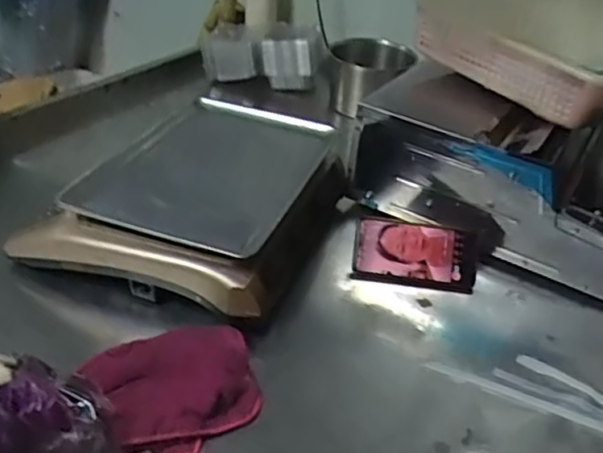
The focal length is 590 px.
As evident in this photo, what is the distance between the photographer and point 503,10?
85.4 cm

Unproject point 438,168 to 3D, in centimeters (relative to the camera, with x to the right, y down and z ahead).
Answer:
(18.7, -7.8, 79.6)

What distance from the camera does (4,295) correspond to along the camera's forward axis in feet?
2.414

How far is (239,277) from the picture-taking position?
2.093 feet

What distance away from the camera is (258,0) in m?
1.297

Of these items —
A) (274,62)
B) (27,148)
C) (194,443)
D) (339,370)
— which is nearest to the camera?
(194,443)

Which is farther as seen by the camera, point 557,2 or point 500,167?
point 557,2

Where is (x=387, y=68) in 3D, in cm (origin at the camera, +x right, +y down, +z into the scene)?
(15.7, -28.6, 106.6)

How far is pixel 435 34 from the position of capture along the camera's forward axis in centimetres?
85.7

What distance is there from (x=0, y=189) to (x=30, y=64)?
86.8cm

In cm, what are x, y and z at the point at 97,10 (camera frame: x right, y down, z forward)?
(-57.2, -60.6, 169.0)

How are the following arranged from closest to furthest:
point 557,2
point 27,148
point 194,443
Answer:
point 194,443 < point 557,2 < point 27,148

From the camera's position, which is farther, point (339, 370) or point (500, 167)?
point (500, 167)

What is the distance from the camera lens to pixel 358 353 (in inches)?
26.16

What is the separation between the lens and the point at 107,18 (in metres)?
1.726

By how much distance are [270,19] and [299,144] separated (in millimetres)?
589

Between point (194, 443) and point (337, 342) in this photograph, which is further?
point (337, 342)

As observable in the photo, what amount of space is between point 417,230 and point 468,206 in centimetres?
8.9

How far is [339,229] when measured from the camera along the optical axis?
0.889 metres

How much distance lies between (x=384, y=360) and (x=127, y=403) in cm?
27.2

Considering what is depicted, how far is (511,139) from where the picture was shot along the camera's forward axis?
31.22 inches

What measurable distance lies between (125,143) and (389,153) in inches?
21.44

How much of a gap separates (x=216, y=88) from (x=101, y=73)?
72.1cm
